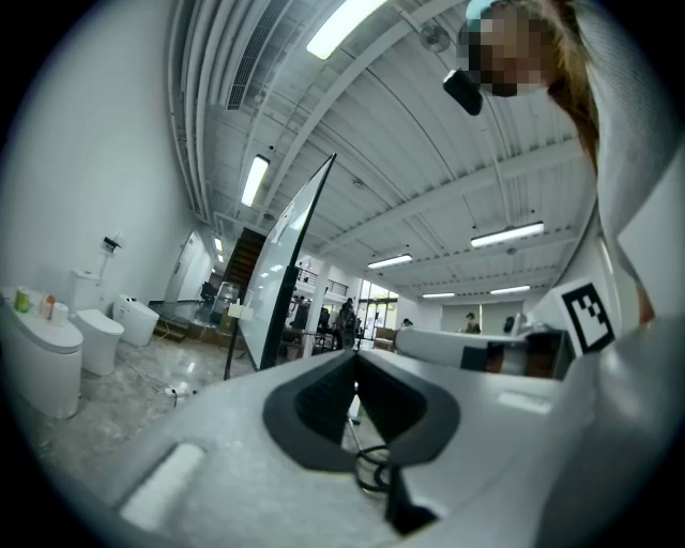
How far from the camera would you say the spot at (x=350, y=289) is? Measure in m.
4.40
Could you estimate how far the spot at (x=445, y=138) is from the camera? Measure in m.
1.13
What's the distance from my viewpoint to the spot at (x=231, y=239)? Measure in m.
3.86
